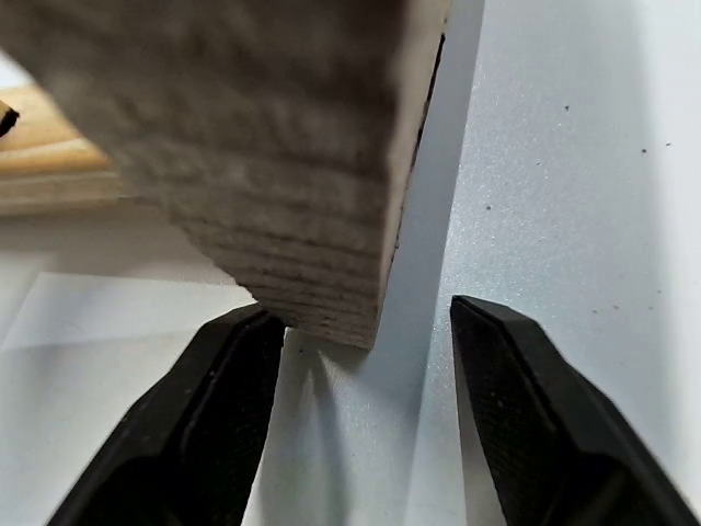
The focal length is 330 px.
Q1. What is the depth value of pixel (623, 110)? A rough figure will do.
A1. 5 in

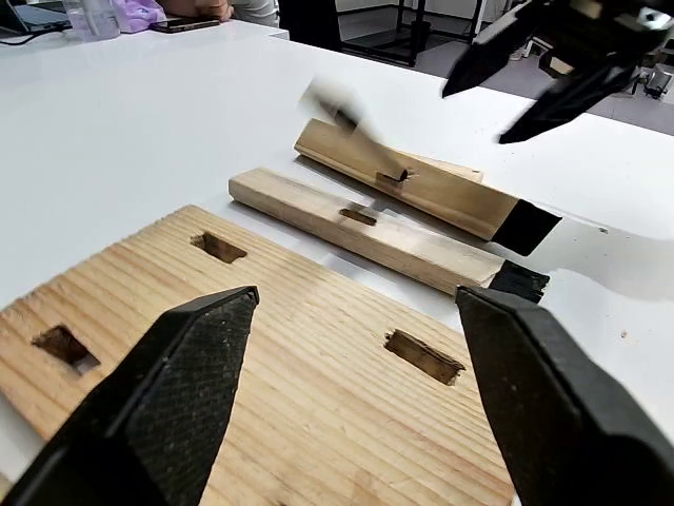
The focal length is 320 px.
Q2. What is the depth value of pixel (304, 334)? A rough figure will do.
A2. 6 in

